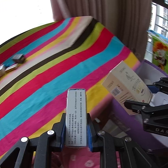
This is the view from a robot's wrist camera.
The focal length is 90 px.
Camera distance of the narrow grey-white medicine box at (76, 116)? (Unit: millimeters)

~94 mm

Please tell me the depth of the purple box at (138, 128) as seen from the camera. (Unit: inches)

~6.4 in

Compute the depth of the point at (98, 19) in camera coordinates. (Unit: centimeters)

~54.7 cm

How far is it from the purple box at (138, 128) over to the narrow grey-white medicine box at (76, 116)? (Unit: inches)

~6.7 in

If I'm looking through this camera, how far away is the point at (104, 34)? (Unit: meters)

~0.377 m

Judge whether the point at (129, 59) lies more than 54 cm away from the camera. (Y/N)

N

